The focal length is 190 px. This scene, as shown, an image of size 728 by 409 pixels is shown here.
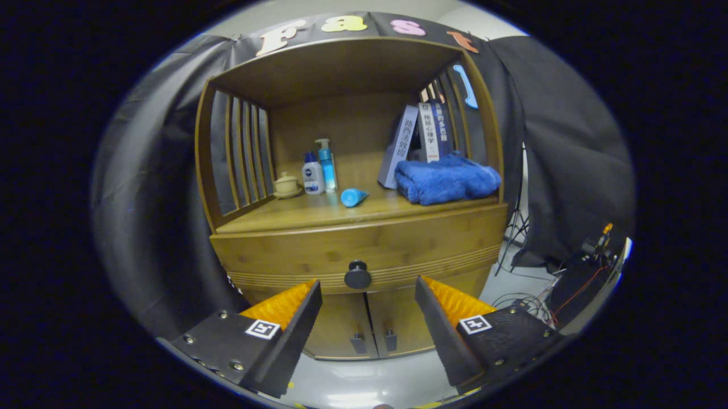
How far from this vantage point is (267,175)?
1.675 ft

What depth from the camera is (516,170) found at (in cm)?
74.3

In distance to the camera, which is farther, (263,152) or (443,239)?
(263,152)

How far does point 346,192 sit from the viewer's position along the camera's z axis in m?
0.311

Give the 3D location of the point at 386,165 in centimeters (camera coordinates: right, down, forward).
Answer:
(4.8, -14.7, 49.1)

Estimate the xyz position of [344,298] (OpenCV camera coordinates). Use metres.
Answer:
(-0.043, 0.177, 0.297)

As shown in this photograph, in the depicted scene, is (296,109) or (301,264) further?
(296,109)

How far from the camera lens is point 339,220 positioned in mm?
260

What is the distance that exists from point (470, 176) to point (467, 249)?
13.8cm

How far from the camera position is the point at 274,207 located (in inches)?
15.51

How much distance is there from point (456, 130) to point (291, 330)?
0.488m

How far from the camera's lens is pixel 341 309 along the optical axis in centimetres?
30.7

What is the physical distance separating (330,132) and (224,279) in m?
0.803

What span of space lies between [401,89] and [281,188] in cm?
52.5

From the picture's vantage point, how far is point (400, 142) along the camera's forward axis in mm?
416

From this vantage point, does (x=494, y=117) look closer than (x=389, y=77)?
Yes

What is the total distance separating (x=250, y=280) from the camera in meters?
0.269

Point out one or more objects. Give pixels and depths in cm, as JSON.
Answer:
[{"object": "books", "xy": [424, 139], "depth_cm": 41.4}, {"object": "shut drawer", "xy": [358, 250], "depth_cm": 26.0}, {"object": "blue towel", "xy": [446, 180], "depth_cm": 26.0}]
